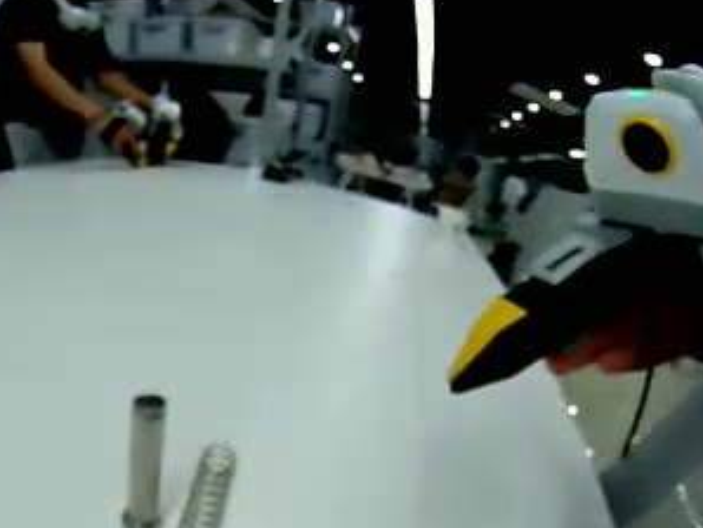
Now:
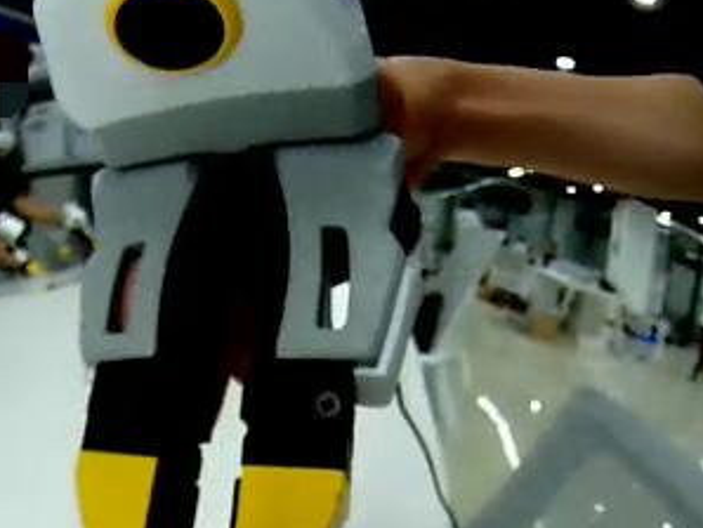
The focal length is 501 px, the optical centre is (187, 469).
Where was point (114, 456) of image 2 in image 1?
moved
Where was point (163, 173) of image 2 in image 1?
moved
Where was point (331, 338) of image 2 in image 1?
moved
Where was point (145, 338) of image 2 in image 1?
moved
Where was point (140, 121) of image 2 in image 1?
moved
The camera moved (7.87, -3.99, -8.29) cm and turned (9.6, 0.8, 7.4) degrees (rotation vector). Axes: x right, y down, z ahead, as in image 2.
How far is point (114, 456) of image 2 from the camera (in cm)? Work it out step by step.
In image 1: it moved, so can't triangulate
Depth ≈ 10.6 cm
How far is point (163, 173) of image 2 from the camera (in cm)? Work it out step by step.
In image 1: it moved, so can't triangulate
Depth ≈ 11.5 cm
